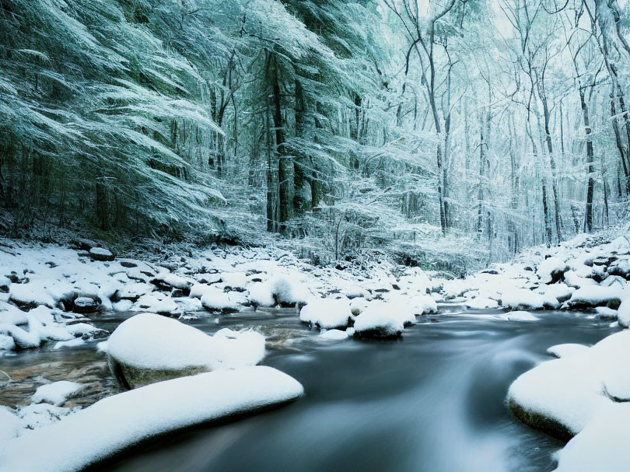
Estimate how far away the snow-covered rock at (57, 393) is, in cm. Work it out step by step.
Edges: (36, 388), (83, 388)
True span ≈ 29.9 cm
Span in the image = 83 − 36 = 47 px
Focal length ≈ 340 px
Distance from the camera = focal length × true span ÷ span in the image = 340 × 29.9 ÷ 47 = 216.3 cm
